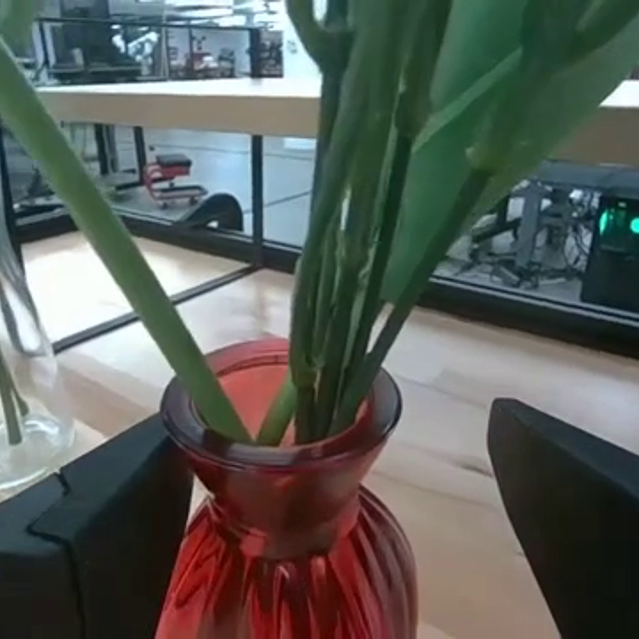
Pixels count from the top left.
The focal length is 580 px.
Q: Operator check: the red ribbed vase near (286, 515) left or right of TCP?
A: left
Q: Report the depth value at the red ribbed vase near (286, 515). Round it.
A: 4 inches
